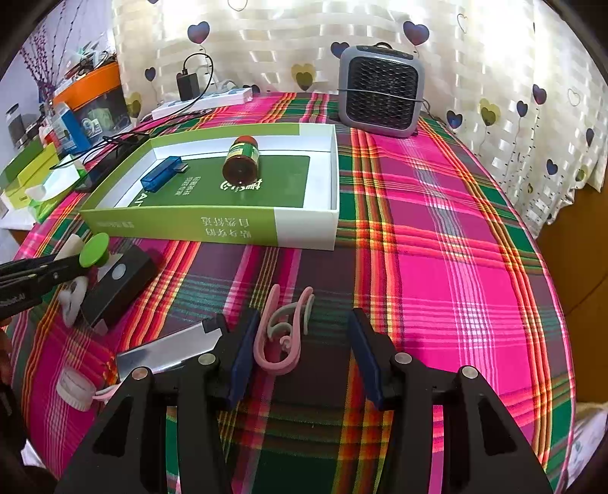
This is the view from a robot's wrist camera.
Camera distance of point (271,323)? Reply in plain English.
The camera depth at point (271,323) is 11.4 cm.

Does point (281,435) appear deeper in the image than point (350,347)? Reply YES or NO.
NO

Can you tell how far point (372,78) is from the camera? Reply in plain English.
From the lens, point (372,78) is about 22.9 cm away.

